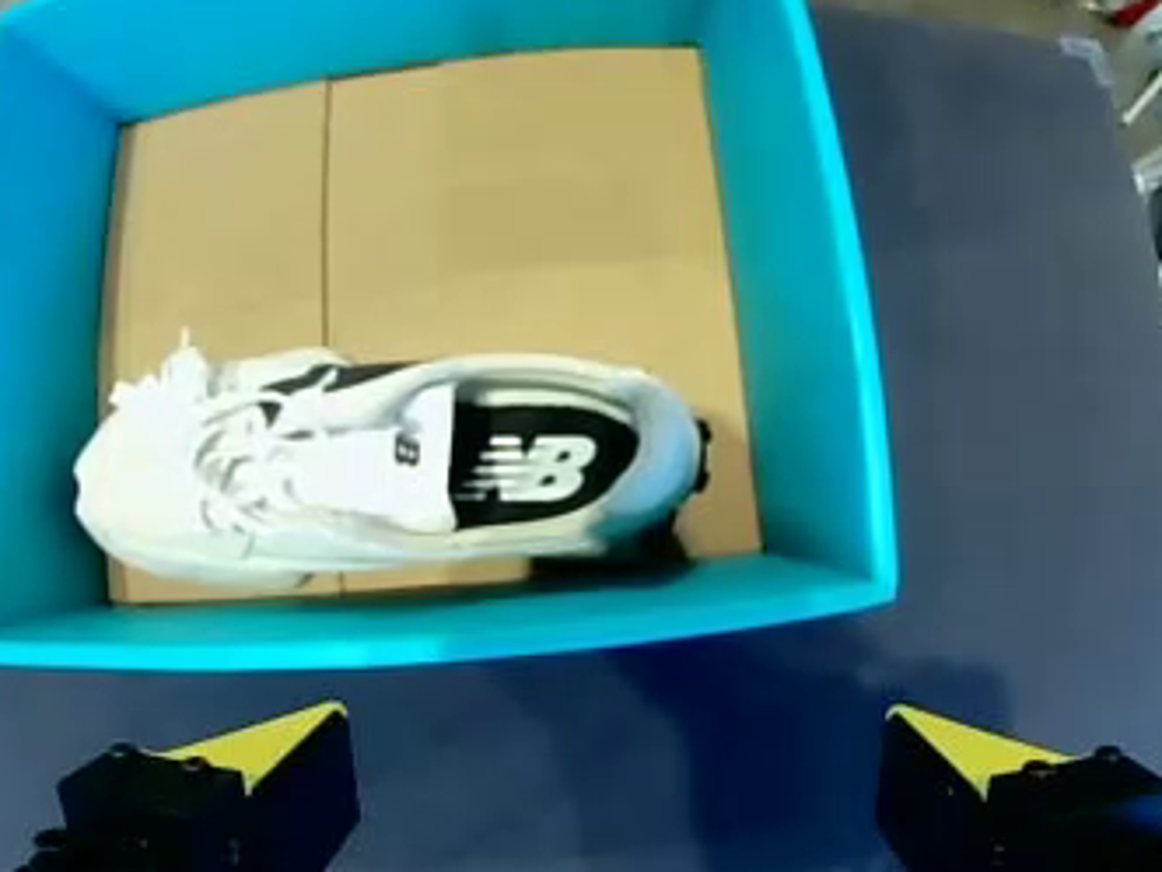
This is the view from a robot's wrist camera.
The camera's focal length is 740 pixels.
[request] If I'm looking through this camera, how far away is the white shoe seen at (x=393, y=460), in cm? Digits only.
[reply] 25.2
[request] Ignore everything else; how wide is the white shoe seen at (x=393, y=460), in cm? Digits only.
[reply] 7.6
